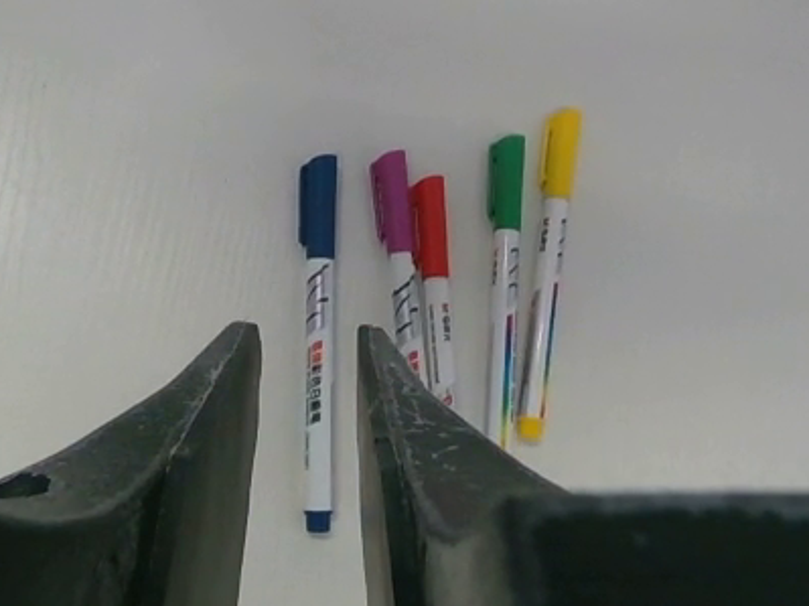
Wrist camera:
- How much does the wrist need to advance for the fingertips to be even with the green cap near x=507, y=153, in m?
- 0.163 m more.
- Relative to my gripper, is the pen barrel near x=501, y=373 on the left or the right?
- Hmm, right.
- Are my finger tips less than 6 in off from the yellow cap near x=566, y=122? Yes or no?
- no
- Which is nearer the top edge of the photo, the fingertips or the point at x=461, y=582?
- The fingertips are nearer the top of the photo than the point at x=461, y=582.
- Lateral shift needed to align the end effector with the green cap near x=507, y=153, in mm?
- Approximately 67 mm to the right.
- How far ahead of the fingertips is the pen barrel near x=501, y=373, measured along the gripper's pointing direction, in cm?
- 8.3 cm or so.
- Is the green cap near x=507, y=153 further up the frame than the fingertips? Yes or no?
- Yes.
